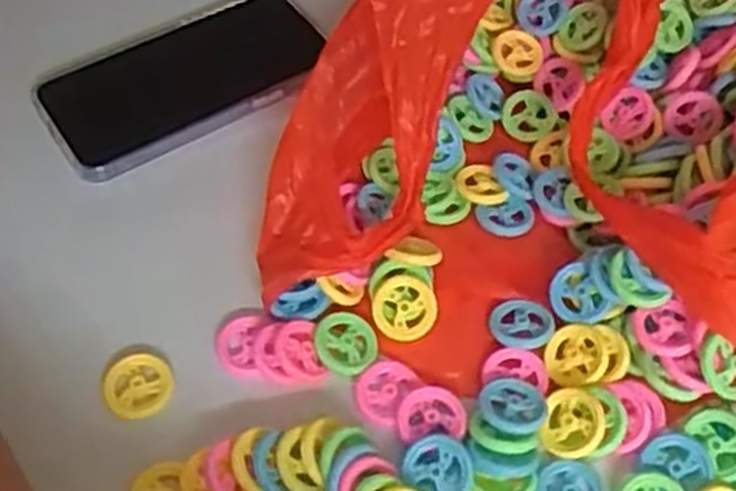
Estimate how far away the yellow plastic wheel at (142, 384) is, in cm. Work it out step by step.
Opposite edges: (101, 383), (175, 383)
Actual size ~ 3.2 cm
Apparent size = 175 - 101 = 74 px
Focal length ~ 900 px
Distance from the camera = focal length * actual size / apparent size = 900 * 3.2 / 74 = 38.9 cm
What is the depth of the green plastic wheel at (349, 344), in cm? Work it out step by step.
Opposite edges: (345, 311), (345, 377)
Actual size ~ 2.9 cm
Apparent size = 377 - 311 = 66 px
Distance from the camera = focal length * actual size / apparent size = 900 * 2.9 / 66 = 39.5 cm
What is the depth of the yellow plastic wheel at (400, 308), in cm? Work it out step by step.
Opposite edges: (404, 274), (404, 342)
Actual size ~ 3.2 cm
Apparent size = 342 - 274 = 68 px
Distance from the camera = focal length * actual size / apparent size = 900 * 3.2 / 68 = 42.4 cm
